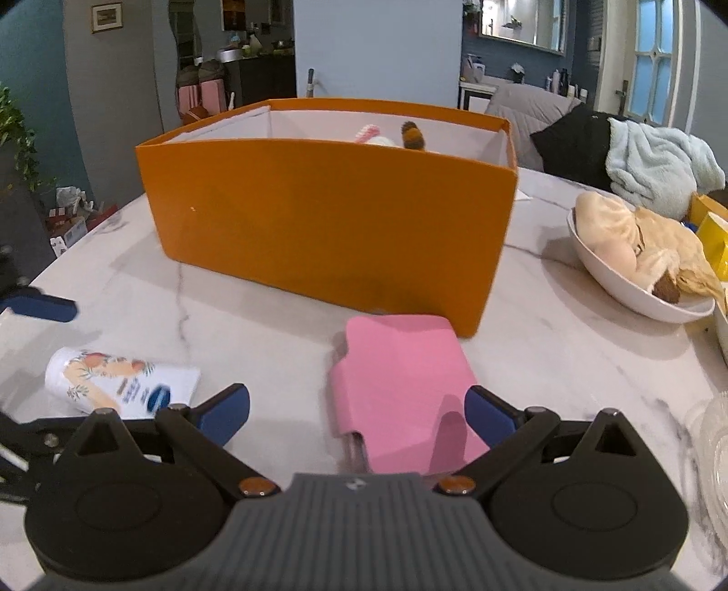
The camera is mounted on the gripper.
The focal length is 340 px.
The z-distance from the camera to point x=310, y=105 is 336 mm.
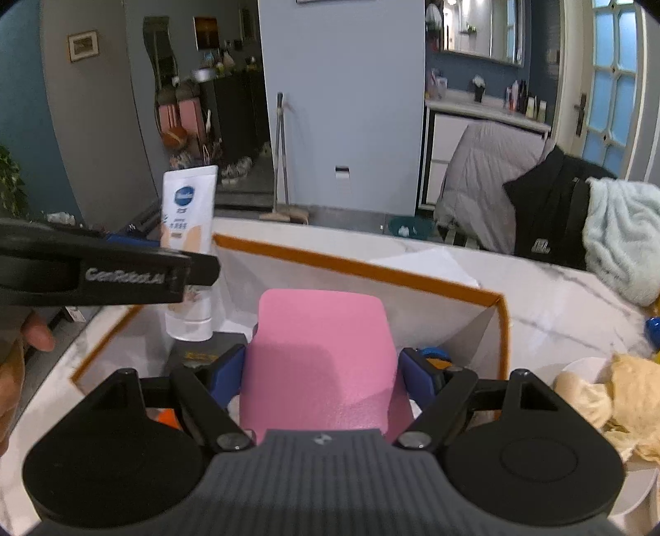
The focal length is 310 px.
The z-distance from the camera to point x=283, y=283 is 281 mm.
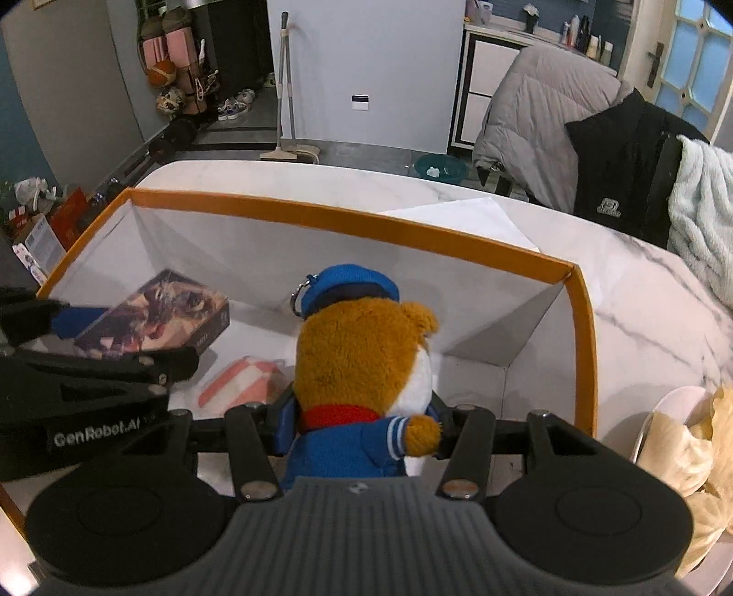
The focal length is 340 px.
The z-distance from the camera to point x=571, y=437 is 78 mm.
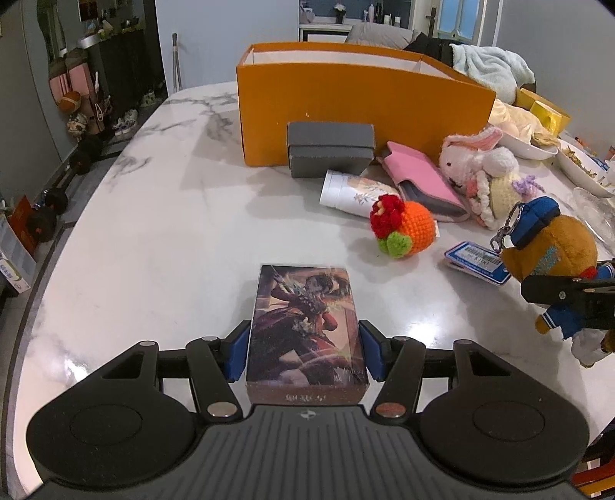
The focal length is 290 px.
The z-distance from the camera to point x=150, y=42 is 2057 mm.
